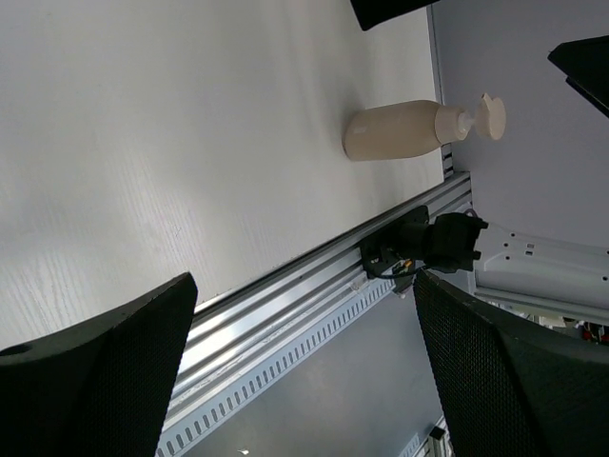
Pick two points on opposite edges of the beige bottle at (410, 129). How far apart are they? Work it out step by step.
Actual size ≈ 21.3 cm
Edge pixels: (343, 139), (505, 115)
Size in the image = √((505 − 343)² + (139 − 115)²) = 164 px
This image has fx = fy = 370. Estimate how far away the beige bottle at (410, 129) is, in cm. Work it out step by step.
Distance from the camera = focal length × actual size ÷ size in the image = 370 × 21.3 ÷ 164 = 48.1 cm
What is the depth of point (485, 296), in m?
0.900
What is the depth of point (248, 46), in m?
0.429
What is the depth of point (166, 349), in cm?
11.7
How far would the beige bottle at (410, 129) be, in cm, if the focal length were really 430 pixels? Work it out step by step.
Distance from the camera = focal length × actual size ÷ size in the image = 430 × 21.3 ÷ 164 = 55.8 cm
